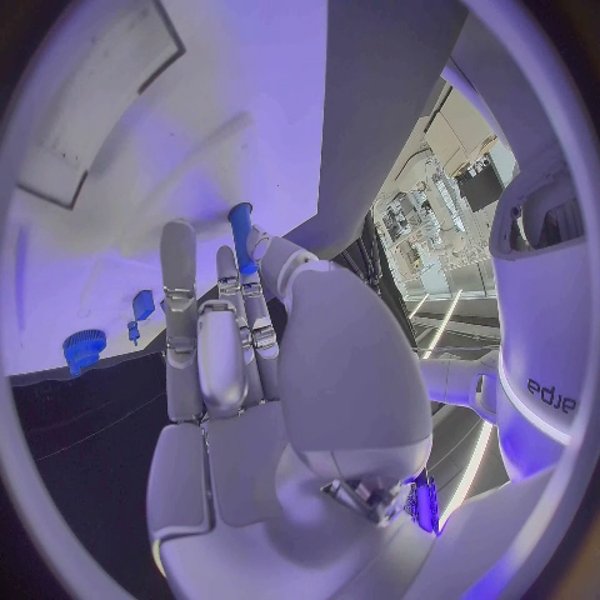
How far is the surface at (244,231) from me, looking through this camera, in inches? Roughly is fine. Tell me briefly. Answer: From the viewpoint of this photo, the surface at (244,231) is 5 inches away.
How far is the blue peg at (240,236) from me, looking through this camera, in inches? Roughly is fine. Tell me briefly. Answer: From the viewpoint of this photo, the blue peg at (240,236) is 5 inches away.
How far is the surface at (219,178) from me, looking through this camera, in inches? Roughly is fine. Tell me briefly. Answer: From the viewpoint of this photo, the surface at (219,178) is 4 inches away.
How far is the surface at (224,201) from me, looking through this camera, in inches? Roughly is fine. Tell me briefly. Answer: From the viewpoint of this photo, the surface at (224,201) is 4 inches away.
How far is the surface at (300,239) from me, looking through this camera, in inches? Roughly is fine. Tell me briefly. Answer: From the viewpoint of this photo, the surface at (300,239) is 11 inches away.
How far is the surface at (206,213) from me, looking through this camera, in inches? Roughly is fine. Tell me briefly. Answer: From the viewpoint of this photo, the surface at (206,213) is 4 inches away.
